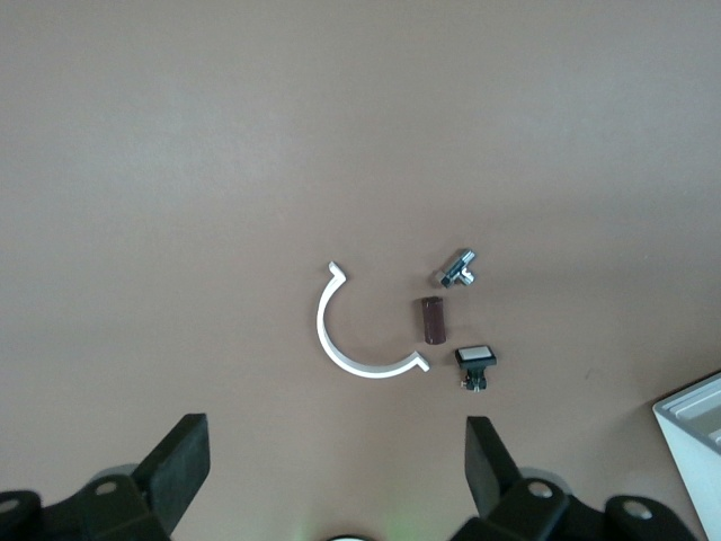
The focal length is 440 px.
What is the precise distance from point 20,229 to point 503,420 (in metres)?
0.724

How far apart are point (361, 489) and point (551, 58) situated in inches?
26.13

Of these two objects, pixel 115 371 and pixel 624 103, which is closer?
pixel 624 103

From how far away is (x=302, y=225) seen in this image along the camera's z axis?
1.909 feet

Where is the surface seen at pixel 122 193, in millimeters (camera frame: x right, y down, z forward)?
(-315, -107, 566)

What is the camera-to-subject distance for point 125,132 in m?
0.550

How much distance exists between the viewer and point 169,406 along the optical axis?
63.3 cm

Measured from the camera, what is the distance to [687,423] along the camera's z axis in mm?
627

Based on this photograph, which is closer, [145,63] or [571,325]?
[145,63]

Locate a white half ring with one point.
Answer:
(325, 335)

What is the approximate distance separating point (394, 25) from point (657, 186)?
1.337ft

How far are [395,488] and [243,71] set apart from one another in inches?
24.83

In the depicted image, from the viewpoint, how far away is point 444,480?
673mm

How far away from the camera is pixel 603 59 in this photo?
21.57 inches

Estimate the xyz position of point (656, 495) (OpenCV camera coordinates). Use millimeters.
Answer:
(465, 350, 689)

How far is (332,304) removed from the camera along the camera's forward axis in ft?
1.990

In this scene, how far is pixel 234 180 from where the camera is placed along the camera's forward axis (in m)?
0.567

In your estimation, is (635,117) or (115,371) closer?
(635,117)
